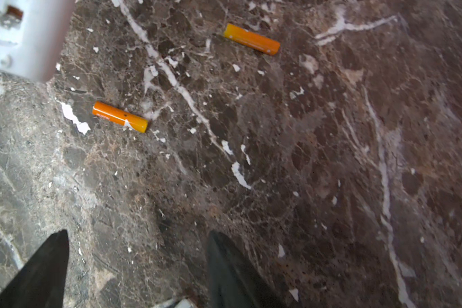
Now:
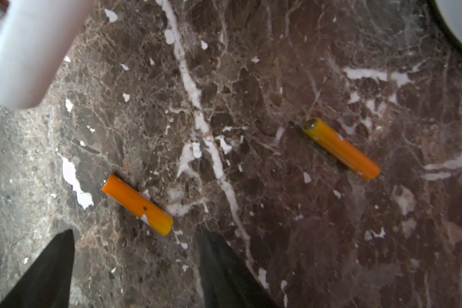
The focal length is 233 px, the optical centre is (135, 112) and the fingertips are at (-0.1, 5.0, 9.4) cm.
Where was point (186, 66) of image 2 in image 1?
[131, 18]
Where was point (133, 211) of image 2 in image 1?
[119, 121]
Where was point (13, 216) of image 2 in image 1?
[34, 154]
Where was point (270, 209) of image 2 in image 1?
[217, 97]
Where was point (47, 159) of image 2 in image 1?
[50, 106]
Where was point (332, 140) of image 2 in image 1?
[241, 34]
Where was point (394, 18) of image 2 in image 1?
out of view
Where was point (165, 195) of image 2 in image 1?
[140, 108]
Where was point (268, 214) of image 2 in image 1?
[216, 100]
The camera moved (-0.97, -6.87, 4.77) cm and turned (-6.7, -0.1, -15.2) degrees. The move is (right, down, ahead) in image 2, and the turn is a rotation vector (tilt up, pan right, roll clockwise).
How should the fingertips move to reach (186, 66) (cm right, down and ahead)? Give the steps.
In image 1: (131, 18)
Lens distortion: small
Without the rotation = (131, 18) rotated by (6.7, 0.1, 15.2) degrees = (161, -13)
Parallax in y = -13 - 66 = -79 px
Pixels from centre = -13 - 112 = -125 px
Depth = (focal length * move down - pixels from centre * move ahead) / parallax = (233 * (-6.87) - (-125) * 4.77) / (-79) = (-1600.71 - (-596.25)) / (-79) = -1004.46 / (-79) = 12.7 cm
Right of the camera ≈ 2.8 cm
Down from the camera ≈ -2.3 cm
Offset = (right, down, depth) - fingertips = (2.8, -2.3, 12.7) - (-0.1, 5.0, 9.4) = (2.9, -7.3, 3.3) cm
Would closing now pinch that exact spot? no
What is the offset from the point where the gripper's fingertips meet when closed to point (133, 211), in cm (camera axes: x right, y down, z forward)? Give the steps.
In image 1: (119, 121)
Lens distortion: small
Without the rotation = (119, 121) rotated by (6.7, 0.1, 15.2) degrees = (121, 90)
Parallax in y = 90 - 211 = -121 px
Pixels from centre = 90 - 112 = -22 px
Depth = (focal length * move down - pixels from centre * move ahead) / parallax = (233 * (-6.87) - (-22) * 4.77) / (-121) = (-1600.71 - (-104.94)) / (-121) = -1495.77 / (-121) = 12.4 cm
Right of the camera ≈ -0.1 cm
Down from the camera ≈ 4.9 cm
Offset = (right, down, depth) - fingertips = (-0.1, 4.9, 12.4) - (-0.1, 5.0, 9.4) = (0.0, -0.1, 3.0) cm
Would closing now pinch that exact spot? no
